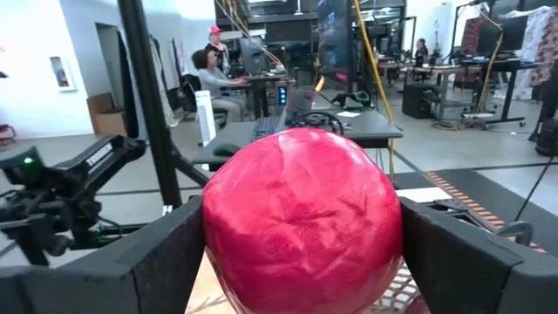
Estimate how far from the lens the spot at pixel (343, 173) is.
~0.09m.
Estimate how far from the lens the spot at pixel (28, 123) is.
~4.98m.
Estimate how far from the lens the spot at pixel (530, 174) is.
~2.77m.
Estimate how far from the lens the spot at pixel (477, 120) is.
~4.27m.
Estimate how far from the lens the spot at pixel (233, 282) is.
~0.09m.
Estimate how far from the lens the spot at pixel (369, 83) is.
~1.34m.
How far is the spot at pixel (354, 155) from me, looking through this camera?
~0.10m.
